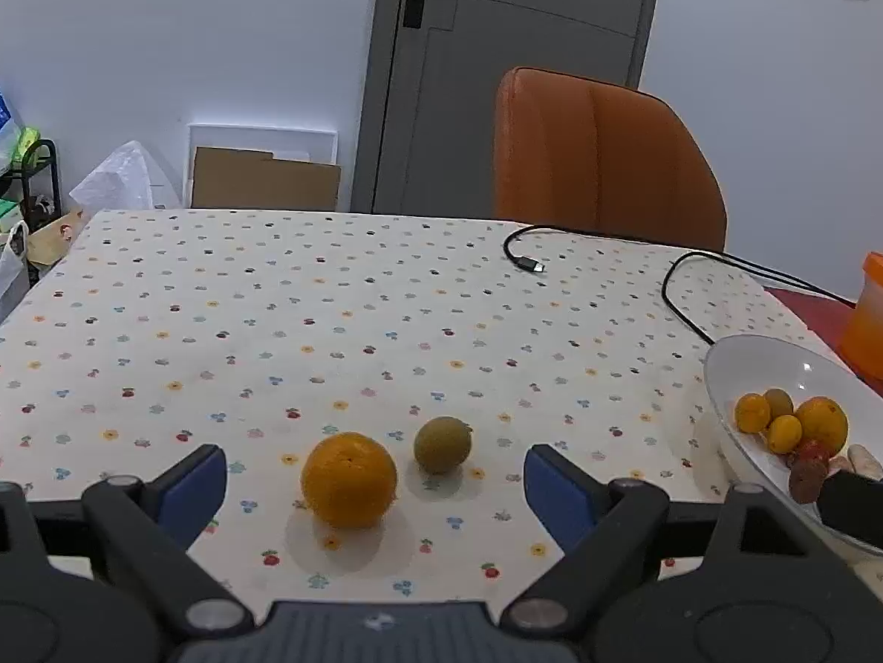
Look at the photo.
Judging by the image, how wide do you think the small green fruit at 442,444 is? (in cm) Best guess: 2.7cm.
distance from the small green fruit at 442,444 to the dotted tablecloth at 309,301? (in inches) 6.4in
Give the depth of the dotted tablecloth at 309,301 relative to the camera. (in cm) Somewhere near 37.1cm.
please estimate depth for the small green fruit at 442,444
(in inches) Somewhere near 9.7in.
